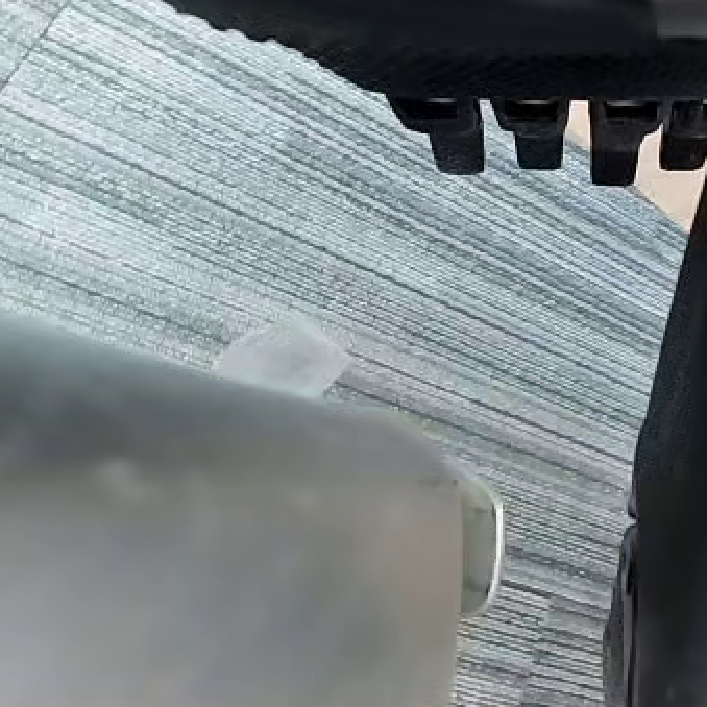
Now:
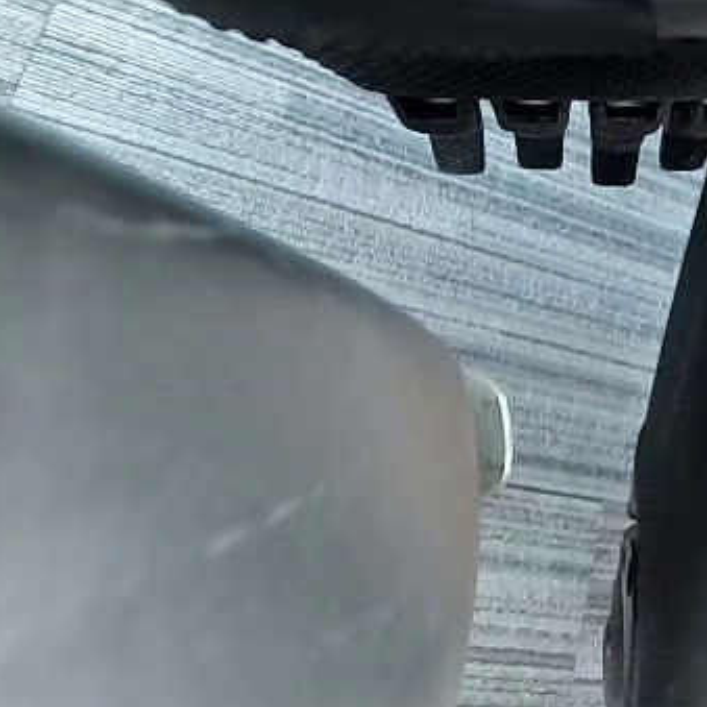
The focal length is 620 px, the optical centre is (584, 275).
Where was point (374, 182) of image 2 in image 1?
[362, 229]
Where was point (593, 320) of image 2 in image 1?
[565, 397]
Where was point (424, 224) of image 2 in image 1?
[407, 277]
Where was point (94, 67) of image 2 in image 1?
[91, 76]
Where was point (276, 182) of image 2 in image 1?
[260, 216]
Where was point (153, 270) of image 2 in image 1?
moved
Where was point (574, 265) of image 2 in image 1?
[553, 339]
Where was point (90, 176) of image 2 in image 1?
moved
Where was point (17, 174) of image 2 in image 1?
moved
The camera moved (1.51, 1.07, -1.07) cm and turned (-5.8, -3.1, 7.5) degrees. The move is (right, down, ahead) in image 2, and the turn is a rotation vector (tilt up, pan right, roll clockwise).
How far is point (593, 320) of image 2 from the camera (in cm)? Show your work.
Match in image 1: (565, 397)
Lens distortion: small
Corrected for the turn = (565, 397) rotated by (5.8, 3.1, -7.5) degrees = (610, 332)
Disparity in x = 610 - 593 = 17 px
Pixels from centre = 610 - 584 = 26 px
Depth = (focal length * move right - pixels from centre * move ahead) / disparity = (620 * 1.51 - 26 * (-1.07)) / 17 = (936.2 - (-27.82)) / 17 = 964.02 / 17 = 56.7 cm
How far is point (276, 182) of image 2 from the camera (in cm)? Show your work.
Match in image 1: (260, 216)
Lens distortion: small
Corrected for the turn = (260, 216) rotated by (5.8, 3.1, -7.5) degrees = (289, 195)
Disparity in x = 289 - 276 = 13 px
Pixels from centre = 289 - 584 = -295 px
Depth = (focal length * move right - pixels from centre * move ahead) / disparity = (620 * 1.51 - (-295) * (-1.07)) / 13 = (936.2 - 315.65) / 13 = 620.55 / 13 = 47.7 cm
